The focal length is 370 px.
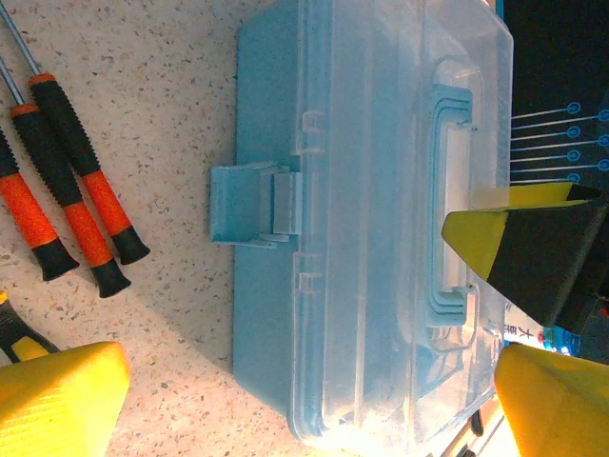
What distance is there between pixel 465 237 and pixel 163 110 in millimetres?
180

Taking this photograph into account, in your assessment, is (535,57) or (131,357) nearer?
(131,357)

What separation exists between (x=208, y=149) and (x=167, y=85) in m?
0.043

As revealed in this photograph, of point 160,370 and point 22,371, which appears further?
point 160,370

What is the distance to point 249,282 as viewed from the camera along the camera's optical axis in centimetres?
22.4

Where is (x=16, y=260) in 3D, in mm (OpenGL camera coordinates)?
(-131, -15, -166)

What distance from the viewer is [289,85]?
0.632ft

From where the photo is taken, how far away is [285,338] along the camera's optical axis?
0.193 meters

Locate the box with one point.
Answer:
(362, 238)

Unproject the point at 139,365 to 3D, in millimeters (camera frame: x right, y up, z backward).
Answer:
(-93, -77, -206)

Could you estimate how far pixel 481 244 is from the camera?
180mm

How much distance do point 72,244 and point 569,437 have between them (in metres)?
0.201

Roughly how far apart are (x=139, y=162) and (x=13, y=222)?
6.5 cm

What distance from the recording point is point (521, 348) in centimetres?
8.4

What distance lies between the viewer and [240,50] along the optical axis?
239 millimetres

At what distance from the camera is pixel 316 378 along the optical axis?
0.592 ft

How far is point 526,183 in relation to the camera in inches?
24.95

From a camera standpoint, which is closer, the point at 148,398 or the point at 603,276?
the point at 603,276
